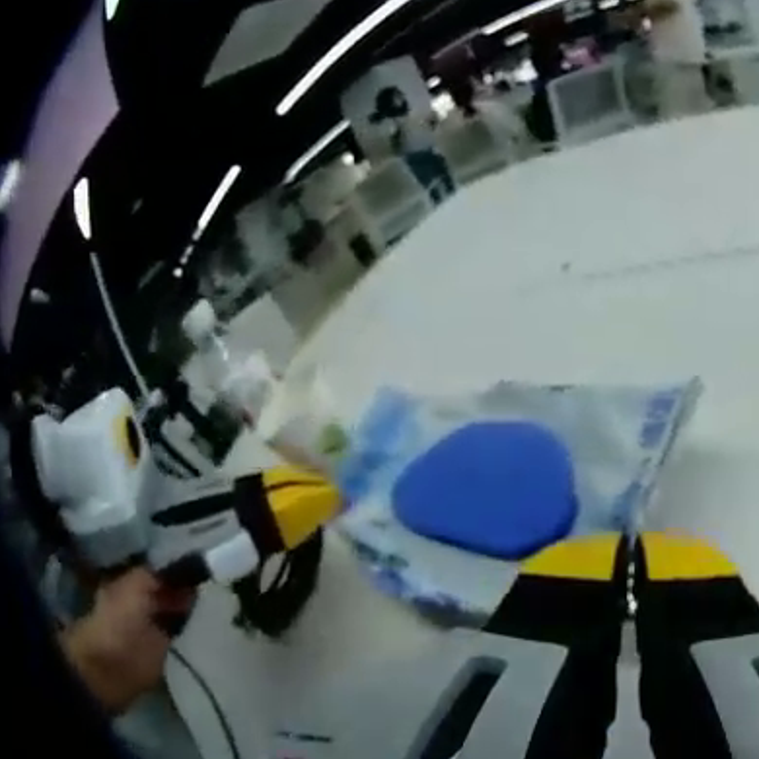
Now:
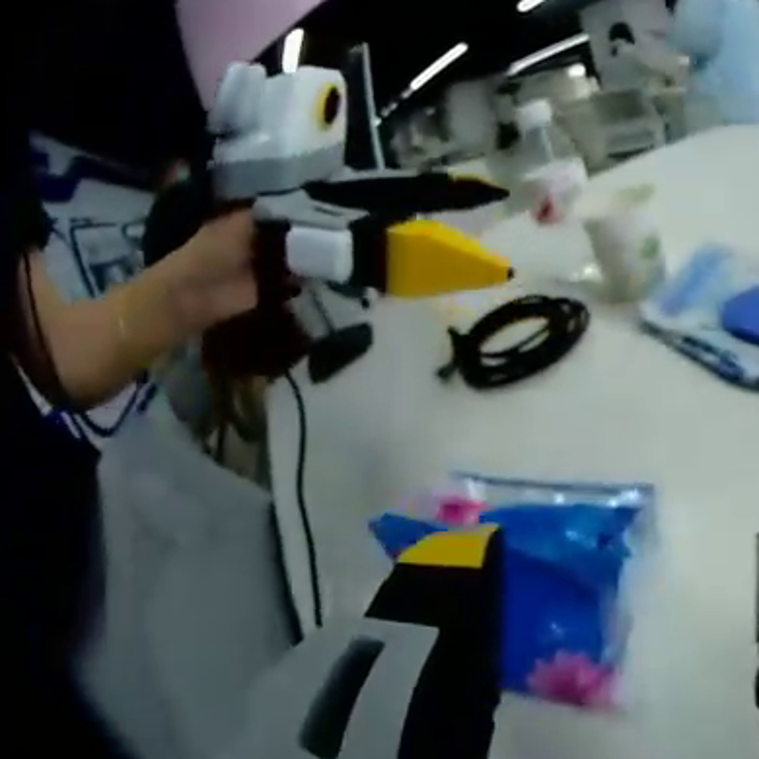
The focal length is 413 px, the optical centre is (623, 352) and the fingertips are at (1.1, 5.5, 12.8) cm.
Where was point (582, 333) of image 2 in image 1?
[321, 548]
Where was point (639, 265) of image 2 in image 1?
[328, 461]
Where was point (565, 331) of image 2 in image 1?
[302, 556]
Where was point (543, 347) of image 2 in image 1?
[292, 578]
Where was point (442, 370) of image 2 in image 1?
[238, 620]
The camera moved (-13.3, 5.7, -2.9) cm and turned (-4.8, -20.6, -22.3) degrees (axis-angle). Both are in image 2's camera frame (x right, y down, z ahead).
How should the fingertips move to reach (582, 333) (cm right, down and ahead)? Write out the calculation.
In image 1: (321, 548)
Lens distortion: too large to triangulate
Depth: about 31.6 cm
Right of the camera = (x - centre x) * depth / focal length = (582 - 623) * 31.6 / 413 = -3.1 cm
Down from the camera = (y - centre y) * depth / focal length = (333 - 352) * 31.6 / 413 = -1.5 cm
From the fingertips = (right, down, depth) - fingertips = (-3.1, -1.5, 31.6) - (1.1, 5.5, 12.8) = (-4.2, -7.0, 18.8) cm
Between the fingers? no
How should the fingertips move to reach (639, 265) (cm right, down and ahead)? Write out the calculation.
In image 1: (328, 461)
Lens distortion: too large to triangulate
Depth: about 31.8 cm
Right of the camera = (x - centre x) * depth / focal length = (639 - 623) * 31.8 / 413 = 1.2 cm
Down from the camera = (y - centre y) * depth / focal length = (265 - 352) * 31.8 / 413 = -6.7 cm
From the fingertips = (right, down, depth) - fingertips = (1.2, -6.7, 31.8) - (1.1, 5.5, 12.8) = (0.1, -12.2, 19.0) cm
Between the fingers? no
